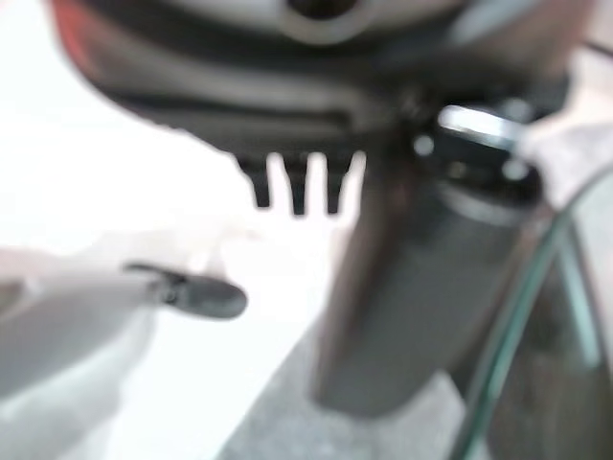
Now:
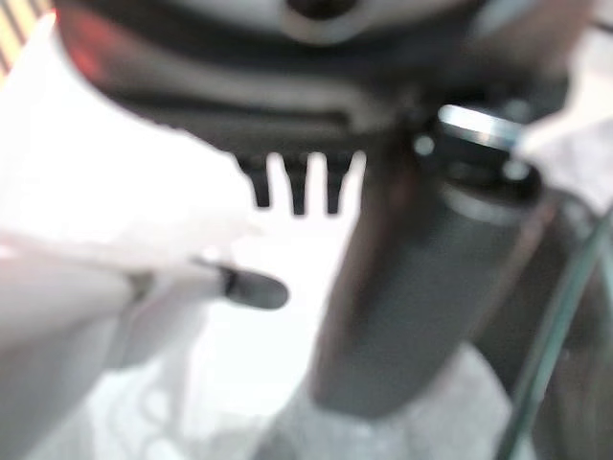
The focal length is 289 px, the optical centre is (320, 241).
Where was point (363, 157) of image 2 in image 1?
on the gripper
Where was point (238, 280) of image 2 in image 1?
[185, 286]
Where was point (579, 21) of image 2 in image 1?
on the gripper
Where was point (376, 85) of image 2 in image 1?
on the gripper
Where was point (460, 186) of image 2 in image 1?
on the gripper
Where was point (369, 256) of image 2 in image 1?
on the gripper
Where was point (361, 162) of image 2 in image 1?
on the gripper
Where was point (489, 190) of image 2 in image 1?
on the gripper
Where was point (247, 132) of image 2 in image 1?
on the gripper
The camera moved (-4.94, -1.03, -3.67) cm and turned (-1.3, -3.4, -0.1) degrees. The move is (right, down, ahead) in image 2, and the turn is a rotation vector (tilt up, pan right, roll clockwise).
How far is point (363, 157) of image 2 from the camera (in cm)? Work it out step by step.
Same point in image 1: it moves with the camera, so can't triangulate
Estimated depth ≈ 6.7 cm
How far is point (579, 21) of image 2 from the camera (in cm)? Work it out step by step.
Same point in image 1: it moves with the camera, so can't triangulate
Estimated depth ≈ 4.5 cm
